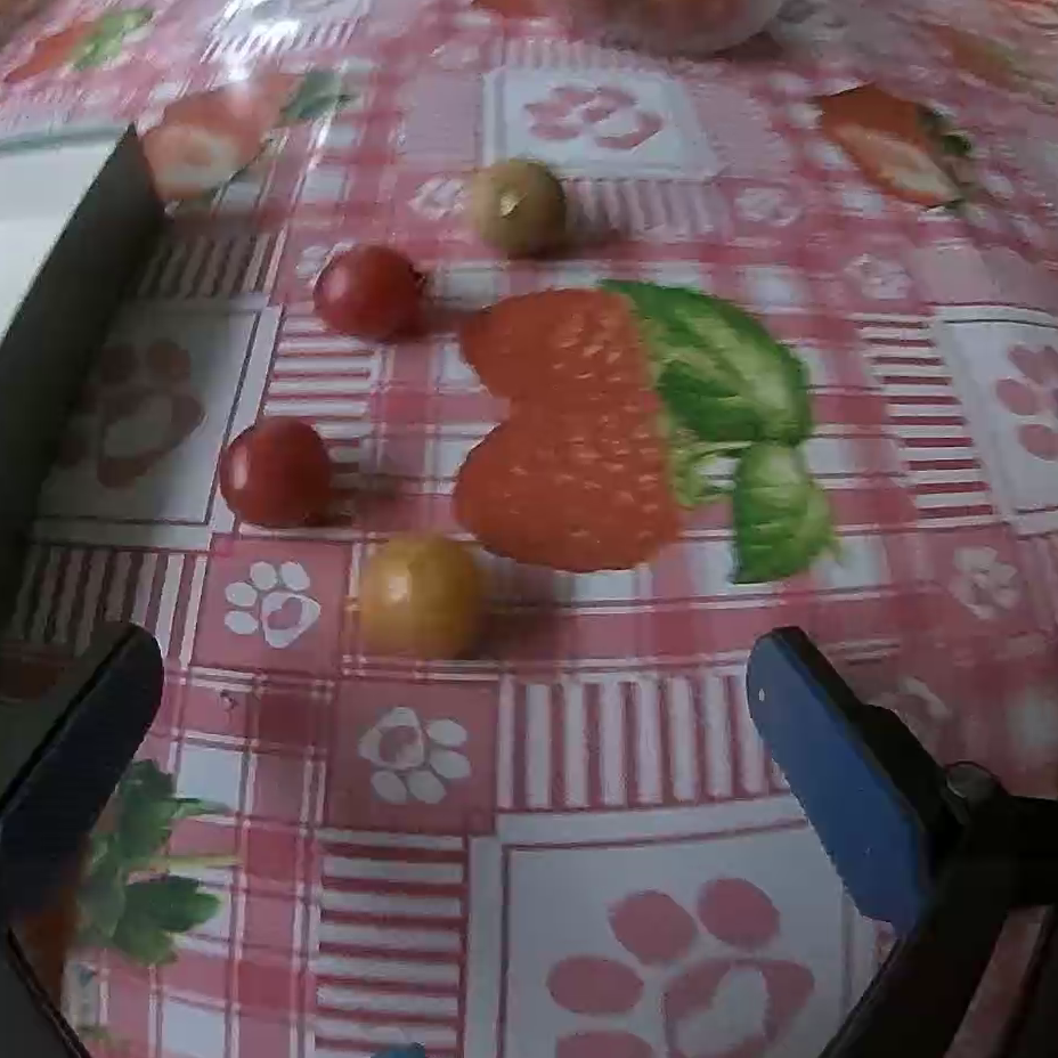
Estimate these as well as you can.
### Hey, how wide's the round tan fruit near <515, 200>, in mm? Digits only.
25

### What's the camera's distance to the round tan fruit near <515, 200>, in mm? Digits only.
168

